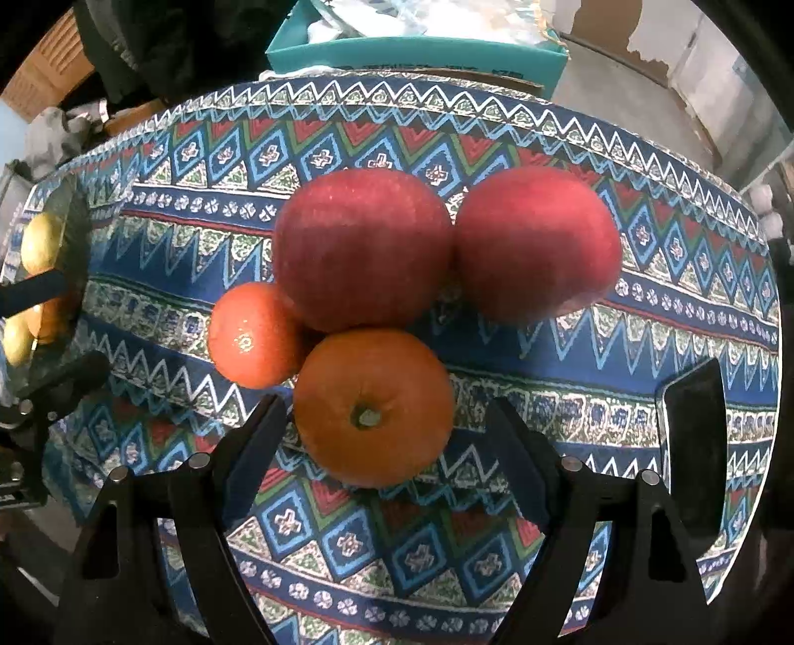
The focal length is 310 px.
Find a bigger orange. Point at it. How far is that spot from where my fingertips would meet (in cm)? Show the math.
Where the fingertips would meet: at (386, 405), depth: about 12.9 cm
Bigger orange: at (373, 404), depth: about 9.2 cm
Ahead = object depth - fingertip depth = 9.2 - 12.9 = -3.7 cm
Right of the fingertips: about -0.4 cm
Down from the fingertips: about -1.1 cm
Distance = sqrt(ahead^2 + right^2 + down^2) = sqrt((-3.7)^2 + (-0.4)^2 + (-1.1)^2) = 3.9 cm
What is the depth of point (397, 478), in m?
0.096
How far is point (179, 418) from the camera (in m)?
0.141
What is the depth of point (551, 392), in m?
0.137
